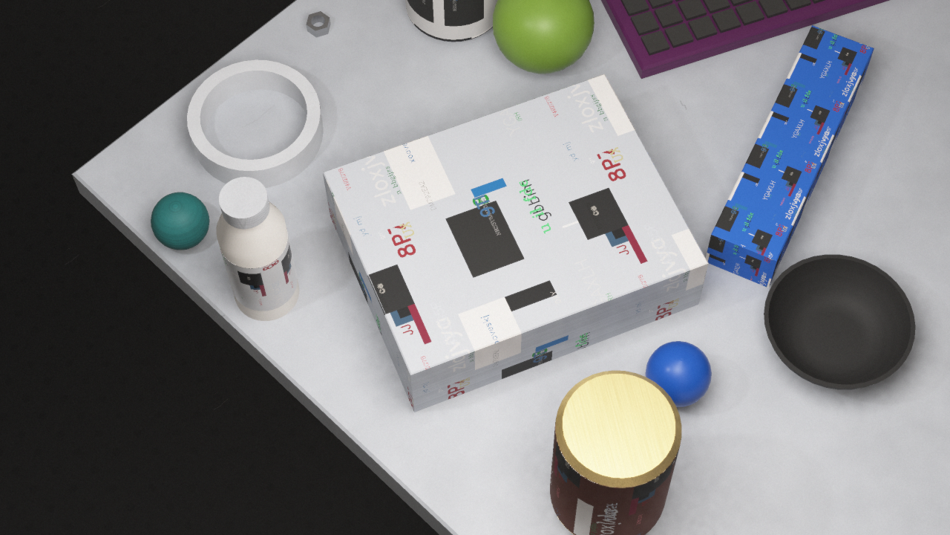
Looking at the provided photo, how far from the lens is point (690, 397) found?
1.065 meters

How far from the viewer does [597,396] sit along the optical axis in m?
0.976

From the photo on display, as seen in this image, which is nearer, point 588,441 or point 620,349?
point 588,441

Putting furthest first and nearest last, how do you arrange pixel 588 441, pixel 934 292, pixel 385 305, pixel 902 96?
pixel 902 96
pixel 934 292
pixel 385 305
pixel 588 441

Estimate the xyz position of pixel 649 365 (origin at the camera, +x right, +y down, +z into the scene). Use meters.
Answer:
(0.113, 0.064, 1.074)

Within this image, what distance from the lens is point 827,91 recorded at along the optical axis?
116.3 centimetres

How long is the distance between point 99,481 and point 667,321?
1.011 metres

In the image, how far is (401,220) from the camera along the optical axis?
3.586 ft

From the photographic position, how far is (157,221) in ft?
3.689

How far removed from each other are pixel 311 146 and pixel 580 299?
238 millimetres

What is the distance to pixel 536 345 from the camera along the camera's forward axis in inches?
42.41

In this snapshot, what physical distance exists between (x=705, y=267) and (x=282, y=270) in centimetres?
27.5

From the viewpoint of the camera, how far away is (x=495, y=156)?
1116 millimetres

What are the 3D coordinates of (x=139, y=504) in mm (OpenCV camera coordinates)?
(-388, 274, 1917)

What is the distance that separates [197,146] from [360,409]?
0.739 ft

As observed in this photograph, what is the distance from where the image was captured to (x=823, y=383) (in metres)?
1.066

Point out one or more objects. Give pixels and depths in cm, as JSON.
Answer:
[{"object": "box", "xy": [513, 240], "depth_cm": 108.5}, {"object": "ball", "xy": [179, 221], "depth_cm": 112.0}]

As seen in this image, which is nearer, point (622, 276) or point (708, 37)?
point (622, 276)
